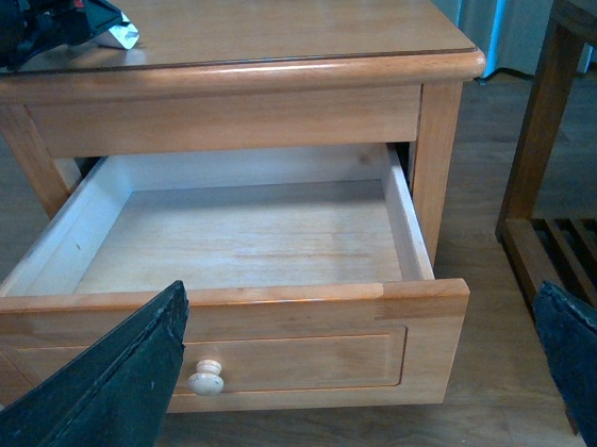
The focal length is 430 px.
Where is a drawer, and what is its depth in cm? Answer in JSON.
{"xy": [293, 245], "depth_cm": 46.8}
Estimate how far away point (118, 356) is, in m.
0.072
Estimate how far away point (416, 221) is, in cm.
38.3
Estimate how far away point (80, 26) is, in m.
0.348
